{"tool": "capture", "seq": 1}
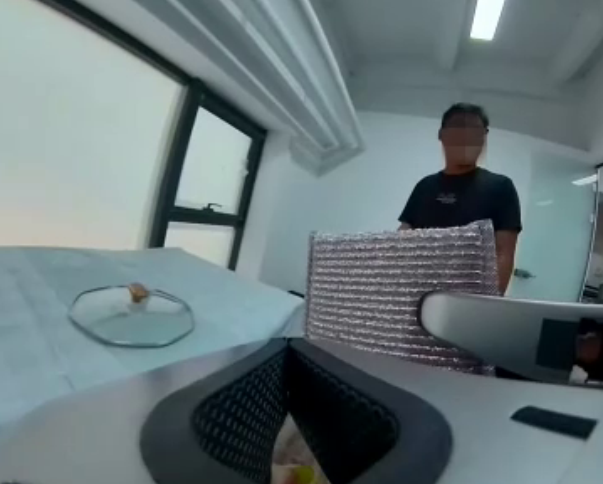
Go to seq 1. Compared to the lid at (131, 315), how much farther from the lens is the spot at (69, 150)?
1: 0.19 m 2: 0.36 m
2

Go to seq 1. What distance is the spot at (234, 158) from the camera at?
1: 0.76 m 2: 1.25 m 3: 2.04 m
3

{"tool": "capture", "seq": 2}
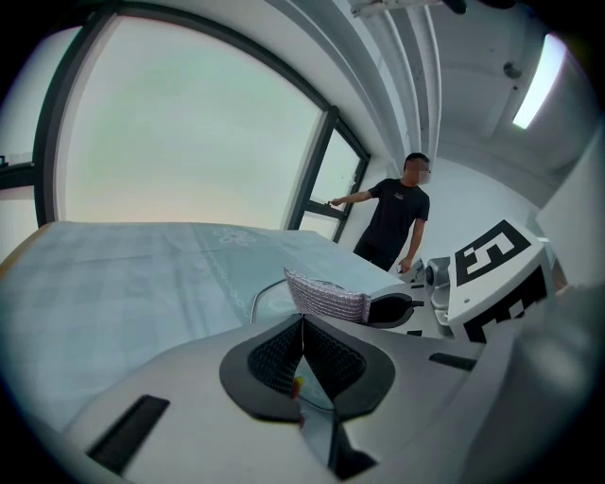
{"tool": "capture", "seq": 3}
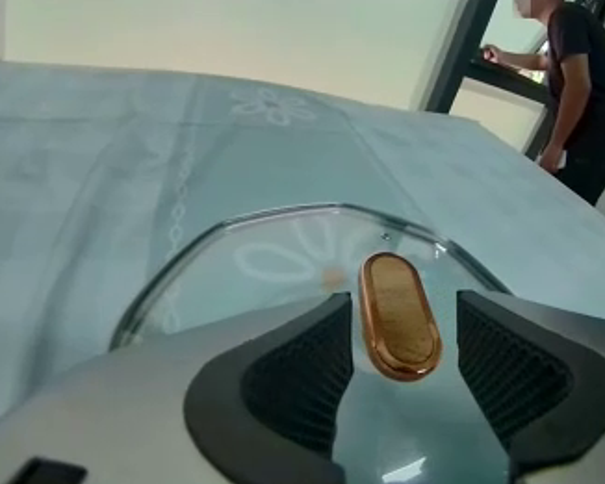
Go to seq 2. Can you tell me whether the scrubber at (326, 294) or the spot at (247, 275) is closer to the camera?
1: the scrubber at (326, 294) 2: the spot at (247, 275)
1

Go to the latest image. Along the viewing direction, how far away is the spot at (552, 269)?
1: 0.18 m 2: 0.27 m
2

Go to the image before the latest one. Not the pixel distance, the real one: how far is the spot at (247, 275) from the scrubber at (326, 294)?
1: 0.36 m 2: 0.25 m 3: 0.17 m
2

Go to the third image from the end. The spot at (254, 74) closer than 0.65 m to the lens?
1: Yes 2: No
2

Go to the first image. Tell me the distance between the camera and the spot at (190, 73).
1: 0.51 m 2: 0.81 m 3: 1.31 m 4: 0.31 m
3

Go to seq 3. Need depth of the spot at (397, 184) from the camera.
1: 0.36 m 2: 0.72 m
1

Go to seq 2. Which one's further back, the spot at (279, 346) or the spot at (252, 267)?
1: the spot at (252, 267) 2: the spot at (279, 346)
1

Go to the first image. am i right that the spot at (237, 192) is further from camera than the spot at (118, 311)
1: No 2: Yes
2

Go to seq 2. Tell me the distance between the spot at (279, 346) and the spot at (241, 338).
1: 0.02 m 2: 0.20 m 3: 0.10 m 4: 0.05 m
1

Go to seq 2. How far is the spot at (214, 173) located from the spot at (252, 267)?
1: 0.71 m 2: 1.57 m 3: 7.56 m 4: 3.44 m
1

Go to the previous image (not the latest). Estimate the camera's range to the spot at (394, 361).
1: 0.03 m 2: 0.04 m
2

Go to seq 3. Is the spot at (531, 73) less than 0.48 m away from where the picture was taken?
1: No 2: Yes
1

